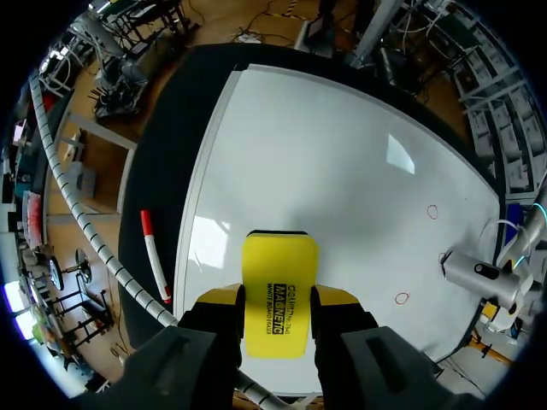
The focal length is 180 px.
Q: which one is more distant pixel (233, 95) or the eraser located at (279, 295)
A: Pixel (233, 95).
Q: From this vantage point, how far off is pixel (341, 207)?
A: 0.224 metres.
Q: Estimate the camera's range to pixel (338, 181).
A: 0.224 metres.
Q: How far away does pixel (237, 190) sit from the point where this was shot?
A: 0.219 metres.
Q: Are the camera and pixel (397, 298) separated by more than 0.12 metres?
A: Yes.
Q: Which is farther out, pixel (261, 279) or pixel (426, 260)?
A: Pixel (426, 260).
Q: If you stretched a string from pixel (261, 279) straight to the eraser located at (279, 295), how long would it be?
A: 0.016 metres.
